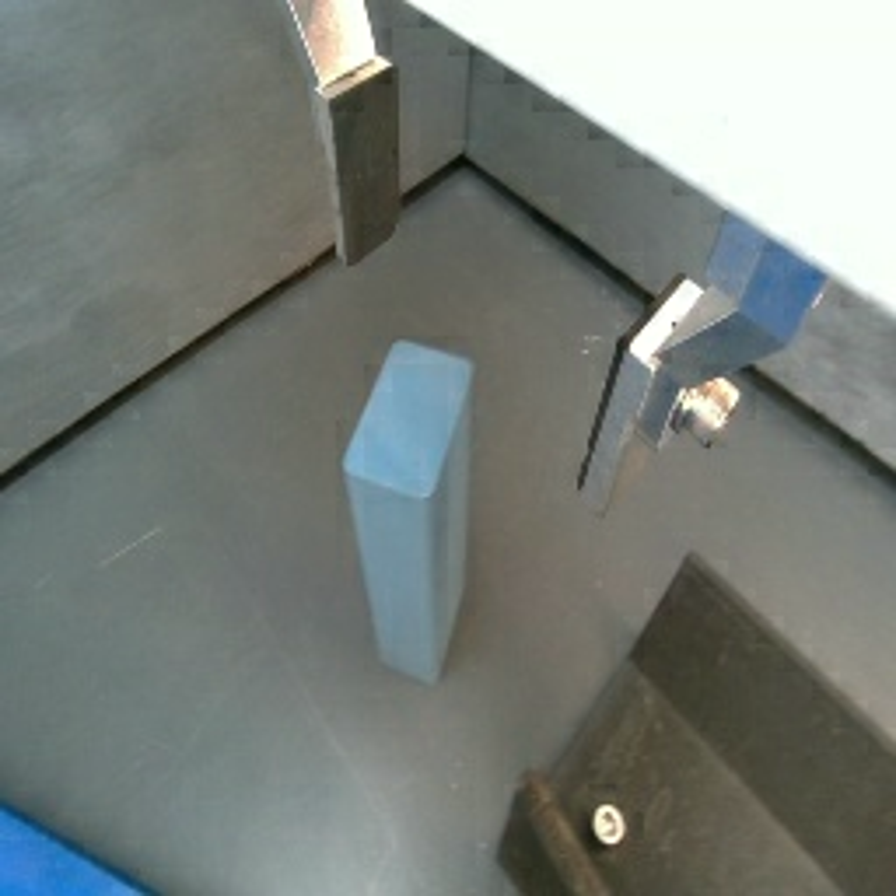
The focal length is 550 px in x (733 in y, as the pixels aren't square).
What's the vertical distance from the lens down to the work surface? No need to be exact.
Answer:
217 millimeters
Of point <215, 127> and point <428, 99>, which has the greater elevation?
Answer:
Point <215, 127>
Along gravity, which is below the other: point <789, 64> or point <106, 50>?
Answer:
Point <106, 50>
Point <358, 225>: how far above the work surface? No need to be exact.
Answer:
140 millimeters
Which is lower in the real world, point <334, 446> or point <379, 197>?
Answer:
Point <334, 446>
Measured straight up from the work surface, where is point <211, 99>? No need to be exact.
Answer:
70 millimeters
